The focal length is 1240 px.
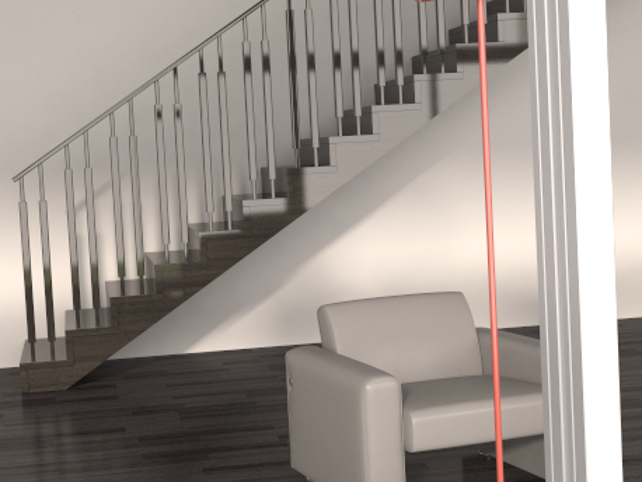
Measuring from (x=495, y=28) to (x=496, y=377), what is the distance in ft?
16.5

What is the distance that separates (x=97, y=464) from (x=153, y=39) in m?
3.63

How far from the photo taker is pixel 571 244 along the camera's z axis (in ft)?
5.90

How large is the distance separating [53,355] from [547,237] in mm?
5809

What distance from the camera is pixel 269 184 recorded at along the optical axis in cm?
813

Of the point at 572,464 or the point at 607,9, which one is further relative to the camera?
the point at 607,9

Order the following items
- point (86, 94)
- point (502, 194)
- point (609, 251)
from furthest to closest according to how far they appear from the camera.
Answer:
point (502, 194) > point (86, 94) > point (609, 251)

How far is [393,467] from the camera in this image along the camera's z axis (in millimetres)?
4417

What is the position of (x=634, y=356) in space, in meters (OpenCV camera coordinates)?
(1.88, 0.69, 7.53)

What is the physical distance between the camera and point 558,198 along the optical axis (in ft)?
6.01

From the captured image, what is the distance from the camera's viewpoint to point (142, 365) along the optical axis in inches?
318

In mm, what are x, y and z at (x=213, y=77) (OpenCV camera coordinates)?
(-726, -1105, 8373)

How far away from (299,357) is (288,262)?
3601 millimetres

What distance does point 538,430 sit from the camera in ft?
14.9

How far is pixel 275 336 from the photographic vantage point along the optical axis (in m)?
8.57

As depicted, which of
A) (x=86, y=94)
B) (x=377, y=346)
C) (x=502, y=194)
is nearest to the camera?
(x=377, y=346)

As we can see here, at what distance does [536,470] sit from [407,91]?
3451 millimetres

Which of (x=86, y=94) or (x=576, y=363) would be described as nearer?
(x=576, y=363)

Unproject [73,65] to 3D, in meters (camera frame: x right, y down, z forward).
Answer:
(-1.64, -1.17, 8.18)

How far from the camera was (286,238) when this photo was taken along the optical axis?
854cm

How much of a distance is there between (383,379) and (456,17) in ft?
15.7

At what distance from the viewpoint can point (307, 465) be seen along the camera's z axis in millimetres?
4947

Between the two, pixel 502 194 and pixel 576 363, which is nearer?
pixel 576 363
